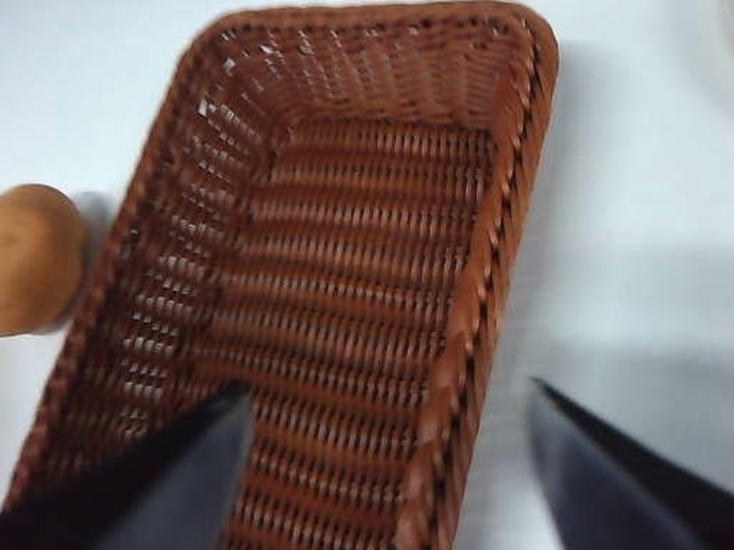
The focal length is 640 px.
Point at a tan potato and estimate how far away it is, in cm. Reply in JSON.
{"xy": [16, 262], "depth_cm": 34.0}
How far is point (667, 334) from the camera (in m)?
0.273
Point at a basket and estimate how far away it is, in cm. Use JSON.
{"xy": [312, 244], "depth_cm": 34.0}
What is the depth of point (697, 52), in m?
0.313
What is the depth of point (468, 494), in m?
0.281
